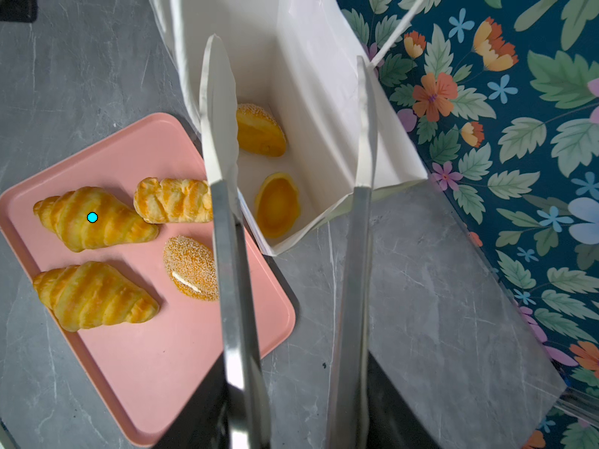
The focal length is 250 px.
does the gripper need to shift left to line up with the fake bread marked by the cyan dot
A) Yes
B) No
A

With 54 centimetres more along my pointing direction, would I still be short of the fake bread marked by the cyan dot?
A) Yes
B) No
B

